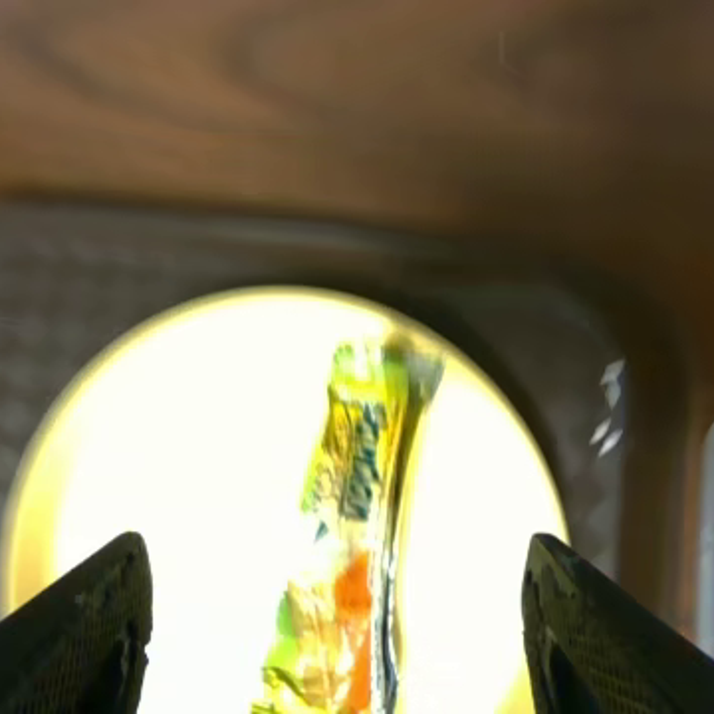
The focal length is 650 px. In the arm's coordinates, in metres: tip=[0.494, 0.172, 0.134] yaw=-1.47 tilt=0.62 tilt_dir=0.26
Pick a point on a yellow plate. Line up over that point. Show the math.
Yellow plate: pixel (169, 449)
Where the gripper would land: (370, 525)
Error right in the picture ≈ -0.073 m
Error up in the picture ≈ 0.024 m
Picture right, in the arm's axes = (cos(yaw), sin(yaw)) = (cos(-1.47), sin(-1.47)) = (0.101, -0.995)
Picture up, in the arm's axes = (-sin(yaw), cos(yaw)) = (0.995, 0.101)
Move = error right × picture right + error up × picture up = -0.073 × (0.101, -0.995) + 0.024 × (0.995, 0.101) = (0.017, 0.075) m
New position = tip + move = (0.494, 0.172) + (0.017, 0.075) = (0.511, 0.247) m
Length of the move = √(0.017² + 0.075²) = 0.077 m
Lined up to begin with (within 0.02 m)? 0.077 ≥ 0.02, so no
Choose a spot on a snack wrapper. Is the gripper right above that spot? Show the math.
Snack wrapper: pixel (328, 663)
Where the gripper would land: (370, 525)
Error right in the picture ≈ -0.014 m
Error up in the picture ≈ -0.045 m
Picture right, in the arm's axes = (cos(yaw), sin(yaw)) = (cos(-1.47), sin(-1.47)) = (0.101, -0.995)
Picture up, in the arm's axes = (-sin(yaw), cos(yaw)) = (0.995, 0.101)
Move = error right × picture right + error up × picture up = -0.014 × (0.101, -0.995) + (-0.045) × (0.995, 0.101) = (-0.046, 0.009) m
New position = tip + move = (0.494, 0.172) + (-0.046, 0.009) = (0.448, 0.181) m
Length of the move = √((-0.046)² + 0.009²) = 0.047 m
Lined up (within 0.02 m)? 0.047 ≥ 0.02, so no
